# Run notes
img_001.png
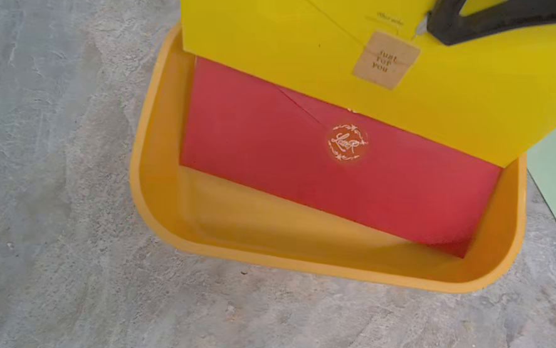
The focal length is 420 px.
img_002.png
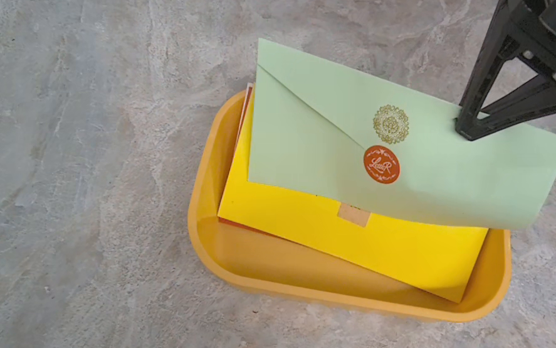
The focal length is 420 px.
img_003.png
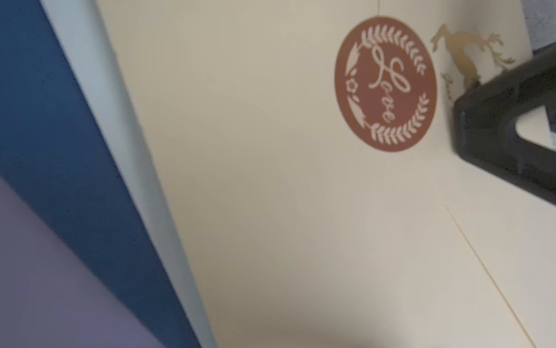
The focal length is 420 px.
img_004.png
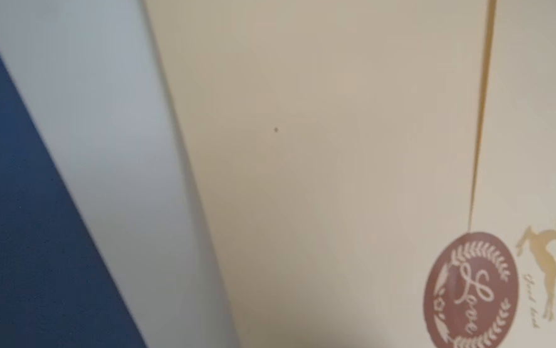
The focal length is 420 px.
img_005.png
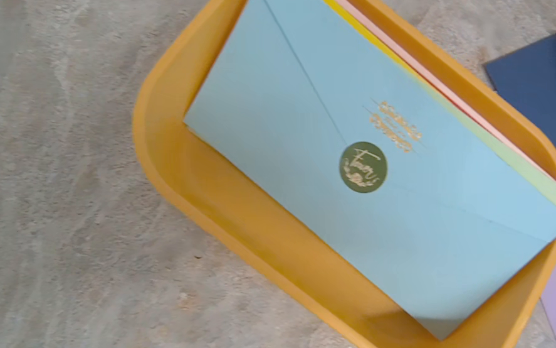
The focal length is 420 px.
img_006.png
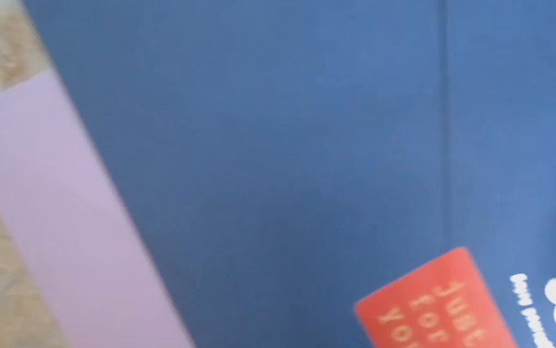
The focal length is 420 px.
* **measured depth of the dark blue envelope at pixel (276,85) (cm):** 9.0
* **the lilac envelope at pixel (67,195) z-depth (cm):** 9.6
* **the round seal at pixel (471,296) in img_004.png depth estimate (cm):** 10.2
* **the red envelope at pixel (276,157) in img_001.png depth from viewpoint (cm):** 29.2
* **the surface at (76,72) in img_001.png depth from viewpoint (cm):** 34.8
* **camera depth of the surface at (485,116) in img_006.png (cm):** 8.3
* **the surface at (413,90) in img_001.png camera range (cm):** 24.0
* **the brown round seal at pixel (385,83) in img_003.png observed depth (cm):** 10.7
